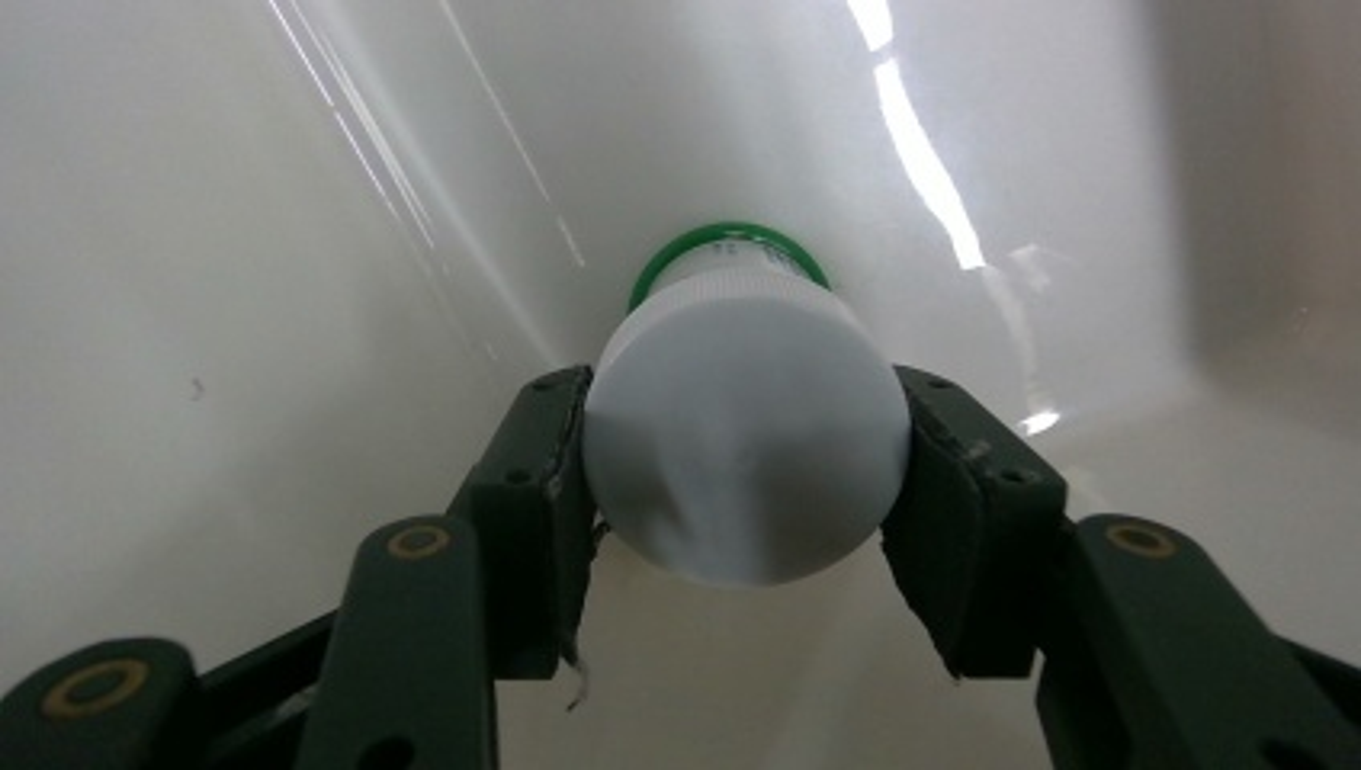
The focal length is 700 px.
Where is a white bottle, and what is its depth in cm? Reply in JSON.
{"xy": [746, 441], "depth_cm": 7.8}
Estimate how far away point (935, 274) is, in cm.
13.0
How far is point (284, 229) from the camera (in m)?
0.116
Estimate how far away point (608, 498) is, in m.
0.081
